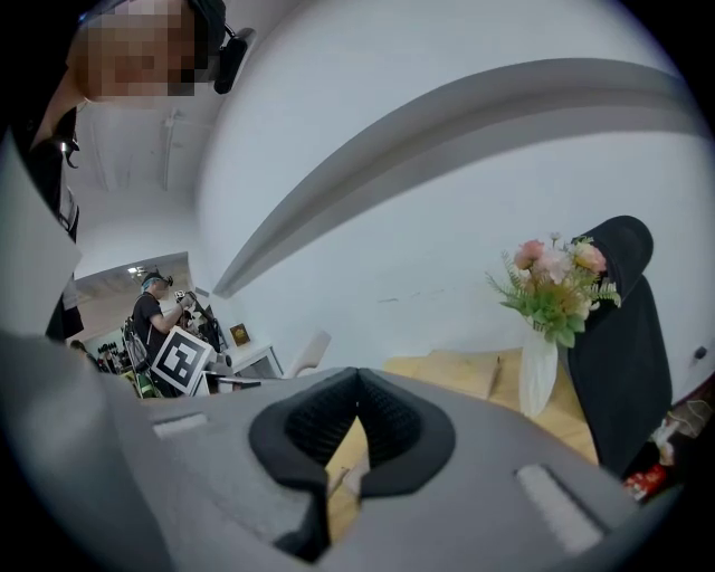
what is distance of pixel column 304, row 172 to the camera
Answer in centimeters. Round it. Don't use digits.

Fifty-two centimetres.

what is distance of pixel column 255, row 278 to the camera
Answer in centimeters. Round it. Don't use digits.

One hundred twenty-eight centimetres.

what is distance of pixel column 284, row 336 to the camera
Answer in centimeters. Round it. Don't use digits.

One hundred twenty-three centimetres.

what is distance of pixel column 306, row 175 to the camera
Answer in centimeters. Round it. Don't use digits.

Fifty-two centimetres.

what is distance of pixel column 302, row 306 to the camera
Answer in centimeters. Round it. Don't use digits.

Ninety-eight centimetres.

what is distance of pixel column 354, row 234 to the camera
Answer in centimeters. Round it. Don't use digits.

Sixty-six centimetres.

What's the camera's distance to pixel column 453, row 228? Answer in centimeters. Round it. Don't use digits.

Forty-six centimetres.

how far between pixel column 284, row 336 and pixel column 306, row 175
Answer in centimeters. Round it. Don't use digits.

One hundred thirteen centimetres.

